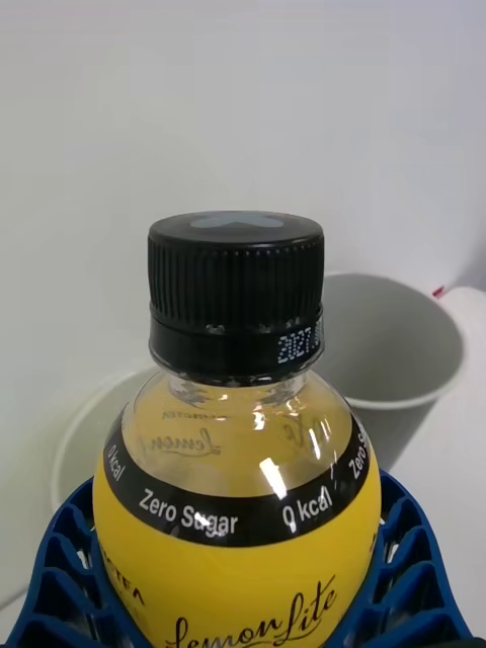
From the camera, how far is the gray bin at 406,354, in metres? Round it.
0.48 m

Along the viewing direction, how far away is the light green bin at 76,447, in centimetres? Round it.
34 cm

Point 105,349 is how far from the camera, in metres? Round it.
0.34 m

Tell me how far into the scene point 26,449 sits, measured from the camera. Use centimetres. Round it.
34 cm

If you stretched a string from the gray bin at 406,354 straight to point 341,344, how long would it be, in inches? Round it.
3 in

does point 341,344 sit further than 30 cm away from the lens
yes

